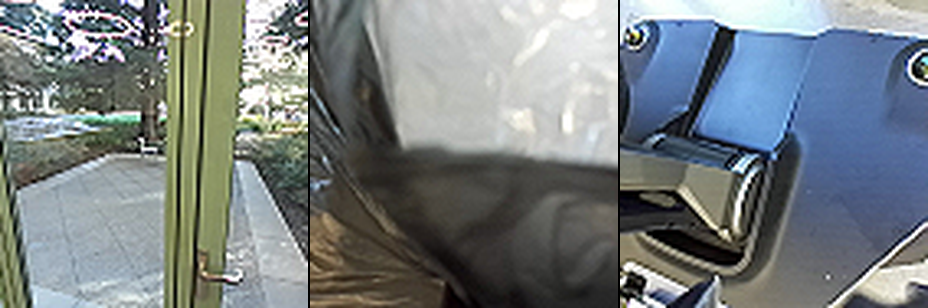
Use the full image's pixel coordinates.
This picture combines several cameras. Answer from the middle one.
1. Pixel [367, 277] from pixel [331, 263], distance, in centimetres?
My estimate is 1.8 cm.
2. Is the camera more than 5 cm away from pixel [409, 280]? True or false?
true
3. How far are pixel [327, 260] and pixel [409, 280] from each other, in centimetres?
~3.9 cm
